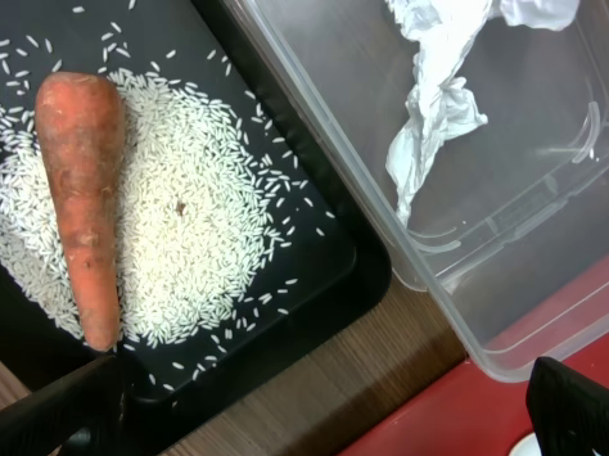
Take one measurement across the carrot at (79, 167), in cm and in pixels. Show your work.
Real size ≈ 12.4 cm
Edge pixels: (79, 73), (79, 317)
Apparent size = 317 - 73 = 244 px
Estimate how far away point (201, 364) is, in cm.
25.5
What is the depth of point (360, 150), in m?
0.243
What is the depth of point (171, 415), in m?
0.246
